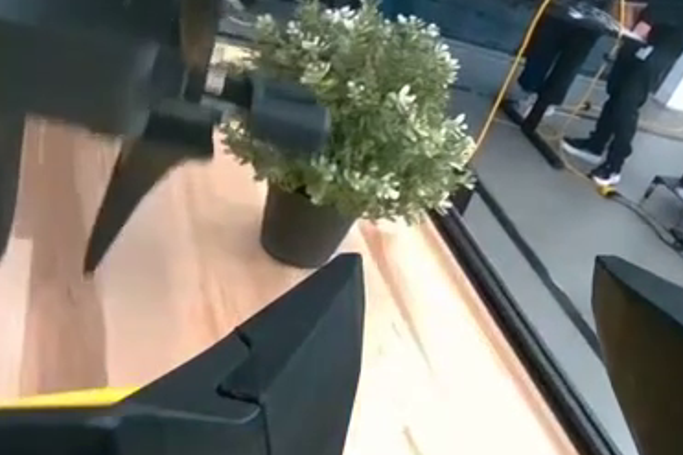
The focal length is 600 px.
(1) Tell me the gap between the fingertips and the green potted plant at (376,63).
(A) 22.2 centimetres
(B) 15.4 centimetres
(C) 31.9 centimetres
Solution: (C) 31.9 centimetres
